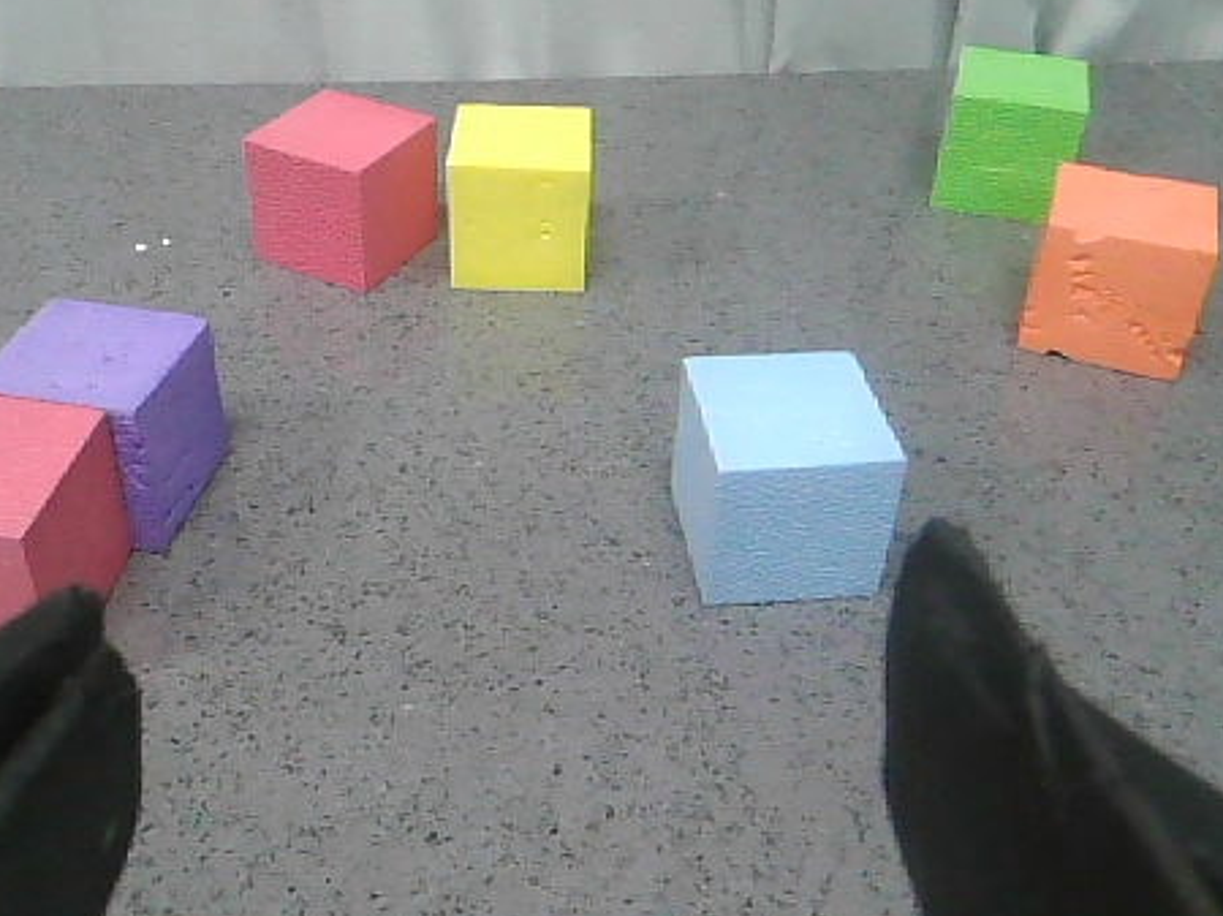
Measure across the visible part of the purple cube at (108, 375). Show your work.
Physical size: about 8.1 cm
Endpoints: (40, 310), (211, 473)
Apparent size = sqrt((211 - 40)^2 + (473 - 310)^2) = 236 px
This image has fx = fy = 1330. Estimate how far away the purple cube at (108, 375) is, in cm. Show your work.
Depth = focal length * physical size / apparent size = 1330 * 8.1 / 236 = 45.6 cm
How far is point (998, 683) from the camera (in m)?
0.095
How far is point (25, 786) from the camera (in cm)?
8.8
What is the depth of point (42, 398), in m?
0.425
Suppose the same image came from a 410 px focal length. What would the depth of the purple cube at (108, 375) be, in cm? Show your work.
Depth = focal length * physical size / apparent size = 410 * 8.1 / 236 = 14.1 cm
